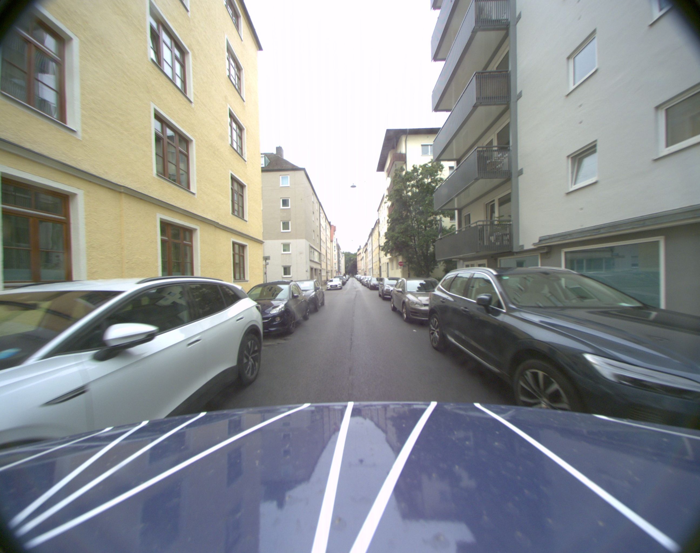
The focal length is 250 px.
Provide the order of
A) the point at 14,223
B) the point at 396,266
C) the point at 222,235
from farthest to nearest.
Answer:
the point at 396,266
the point at 222,235
the point at 14,223

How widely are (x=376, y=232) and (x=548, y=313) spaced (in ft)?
193

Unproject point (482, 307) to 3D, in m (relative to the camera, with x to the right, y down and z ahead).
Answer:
(2.12, 0.46, 3.96)

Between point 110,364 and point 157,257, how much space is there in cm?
713

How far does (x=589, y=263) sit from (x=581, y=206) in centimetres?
154

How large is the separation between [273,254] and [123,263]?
2406 centimetres

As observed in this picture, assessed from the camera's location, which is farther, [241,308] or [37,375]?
[241,308]

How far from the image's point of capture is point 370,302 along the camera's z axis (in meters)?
15.6

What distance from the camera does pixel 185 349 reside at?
2.41 m

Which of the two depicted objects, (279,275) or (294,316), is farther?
(279,275)

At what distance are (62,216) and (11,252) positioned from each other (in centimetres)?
101

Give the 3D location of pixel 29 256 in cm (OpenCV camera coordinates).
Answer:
(-598, -43, 457)

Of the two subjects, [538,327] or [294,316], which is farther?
[294,316]

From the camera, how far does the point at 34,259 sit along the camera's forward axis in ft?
15.4

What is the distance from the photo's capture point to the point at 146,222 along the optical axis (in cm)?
691

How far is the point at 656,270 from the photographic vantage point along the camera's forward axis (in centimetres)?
519

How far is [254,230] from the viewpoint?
14.6 meters

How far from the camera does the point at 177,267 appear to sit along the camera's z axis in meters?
8.34

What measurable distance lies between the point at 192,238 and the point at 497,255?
11.4 metres

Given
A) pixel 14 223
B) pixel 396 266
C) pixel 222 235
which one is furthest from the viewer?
pixel 396 266

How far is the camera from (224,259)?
11159mm

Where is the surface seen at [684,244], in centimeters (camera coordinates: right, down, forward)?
(616, -64, 454)

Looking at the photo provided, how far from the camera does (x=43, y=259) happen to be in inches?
189
